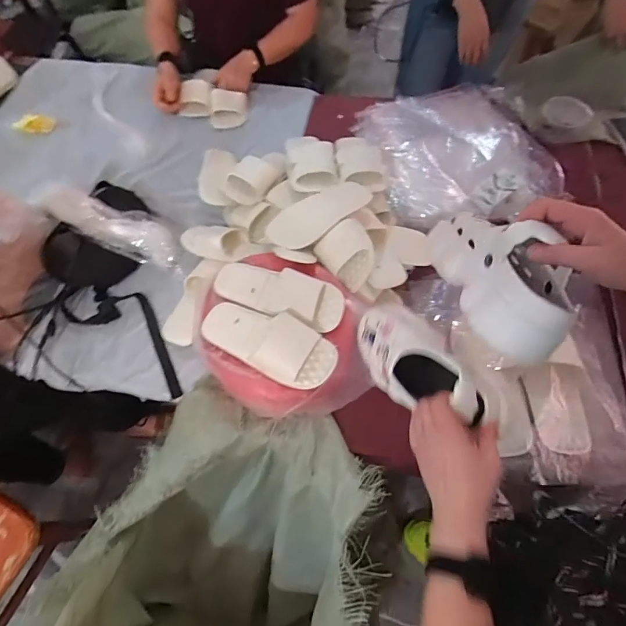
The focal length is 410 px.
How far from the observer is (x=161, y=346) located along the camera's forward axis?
822 millimetres

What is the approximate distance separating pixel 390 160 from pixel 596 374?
64.1 centimetres

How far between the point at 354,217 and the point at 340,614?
685 millimetres

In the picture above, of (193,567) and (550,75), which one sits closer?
(193,567)

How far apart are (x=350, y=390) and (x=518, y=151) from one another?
820 millimetres

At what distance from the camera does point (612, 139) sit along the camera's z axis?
1.091 meters

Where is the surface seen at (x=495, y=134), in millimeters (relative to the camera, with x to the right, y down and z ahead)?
(477, -467, 1060)

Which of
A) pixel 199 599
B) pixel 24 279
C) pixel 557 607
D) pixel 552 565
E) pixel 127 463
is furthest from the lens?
pixel 127 463

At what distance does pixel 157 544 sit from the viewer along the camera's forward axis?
3.210 ft

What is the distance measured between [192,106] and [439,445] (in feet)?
3.802

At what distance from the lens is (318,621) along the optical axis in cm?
65.4

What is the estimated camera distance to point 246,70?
126.3 cm

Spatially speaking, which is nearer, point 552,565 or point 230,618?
point 552,565

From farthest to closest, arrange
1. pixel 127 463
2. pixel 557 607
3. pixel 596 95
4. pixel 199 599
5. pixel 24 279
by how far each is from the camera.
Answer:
pixel 127 463 → pixel 596 95 → pixel 199 599 → pixel 24 279 → pixel 557 607

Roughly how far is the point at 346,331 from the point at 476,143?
2.250 ft

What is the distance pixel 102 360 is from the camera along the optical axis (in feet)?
2.630

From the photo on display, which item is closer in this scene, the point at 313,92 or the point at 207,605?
the point at 207,605

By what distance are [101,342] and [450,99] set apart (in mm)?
1092

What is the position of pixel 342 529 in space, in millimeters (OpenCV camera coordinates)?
(51, 370, 692)

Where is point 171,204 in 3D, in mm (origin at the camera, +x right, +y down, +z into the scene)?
(-353, -271, 1015)

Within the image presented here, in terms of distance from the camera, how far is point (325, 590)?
2.191ft

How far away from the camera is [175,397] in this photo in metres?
0.786

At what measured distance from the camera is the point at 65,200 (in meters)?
0.883
